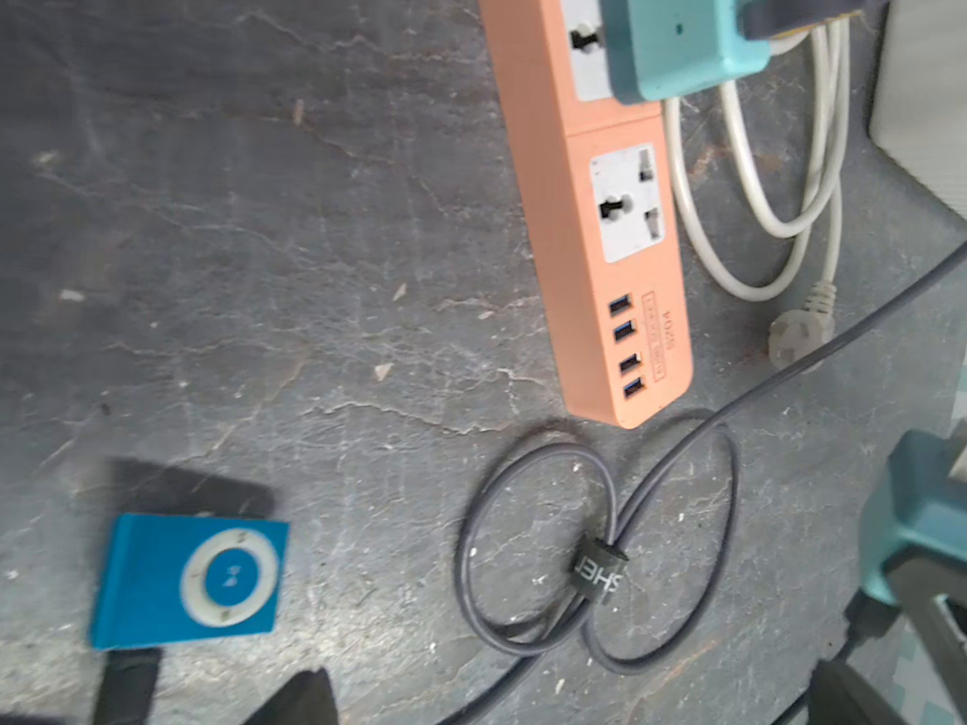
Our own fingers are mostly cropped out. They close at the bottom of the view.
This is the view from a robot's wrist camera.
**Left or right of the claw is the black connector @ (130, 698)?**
left

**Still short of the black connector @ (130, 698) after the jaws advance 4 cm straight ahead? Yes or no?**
No

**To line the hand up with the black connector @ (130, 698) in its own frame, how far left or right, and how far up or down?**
Left by 10.7 cm, down by 3.7 cm

